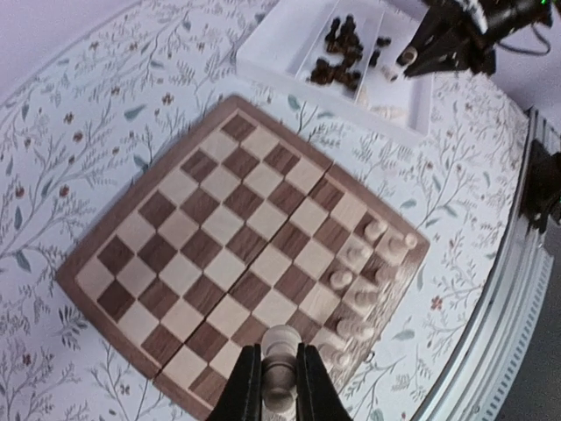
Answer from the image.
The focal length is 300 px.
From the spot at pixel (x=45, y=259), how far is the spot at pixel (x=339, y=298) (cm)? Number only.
32.0

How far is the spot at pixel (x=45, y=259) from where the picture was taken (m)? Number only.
0.261

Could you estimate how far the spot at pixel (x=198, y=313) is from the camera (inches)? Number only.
9.8

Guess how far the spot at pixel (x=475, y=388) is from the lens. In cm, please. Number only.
27.2

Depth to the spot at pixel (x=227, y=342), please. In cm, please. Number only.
24.3

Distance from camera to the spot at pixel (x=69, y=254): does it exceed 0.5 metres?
No.

